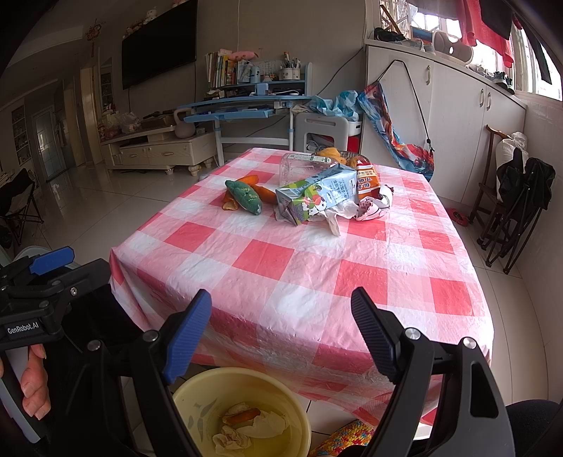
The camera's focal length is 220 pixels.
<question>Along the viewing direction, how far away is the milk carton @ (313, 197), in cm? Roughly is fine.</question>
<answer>28 centimetres</answer>
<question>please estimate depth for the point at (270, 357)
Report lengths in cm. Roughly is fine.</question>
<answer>21 centimetres</answer>
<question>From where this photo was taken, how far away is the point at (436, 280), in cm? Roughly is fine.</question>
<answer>20 centimetres</answer>
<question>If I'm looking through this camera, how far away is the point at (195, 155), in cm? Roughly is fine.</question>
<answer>143 centimetres</answer>
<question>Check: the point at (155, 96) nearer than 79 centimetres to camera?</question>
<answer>no</answer>
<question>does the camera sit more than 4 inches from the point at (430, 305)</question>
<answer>yes</answer>
